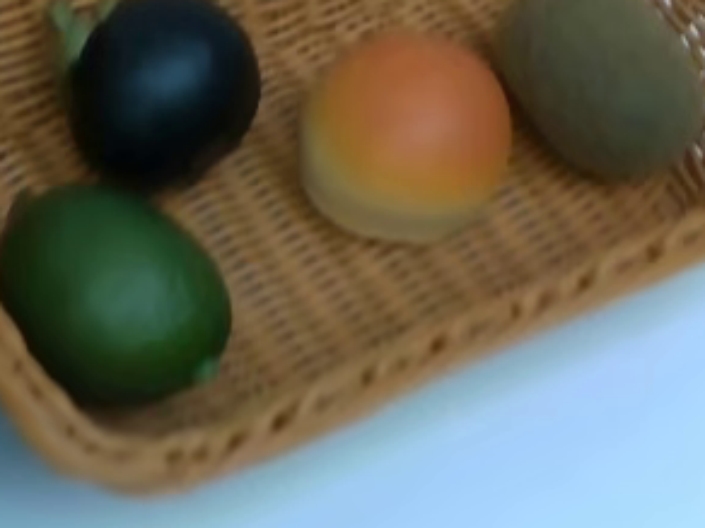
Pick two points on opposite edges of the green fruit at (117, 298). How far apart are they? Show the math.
Actual span: about 7.0 cm
Edge pixels: (55, 192), (172, 392)
Span in the image = sqrt((172 - 55)^2 + (392 - 192)^2) = 232 px
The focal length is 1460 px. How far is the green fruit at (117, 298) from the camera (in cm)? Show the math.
Distance from the camera = focal length * actual span / span in the image = 1460 * 7.0 / 232 = 44.1 cm
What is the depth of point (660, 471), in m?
0.464
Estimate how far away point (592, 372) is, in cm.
48.1
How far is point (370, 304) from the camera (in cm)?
48.6
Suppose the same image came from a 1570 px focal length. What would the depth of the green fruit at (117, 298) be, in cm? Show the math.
Distance from the camera = focal length * actual span / span in the image = 1570 * 7.0 / 232 = 47.4 cm
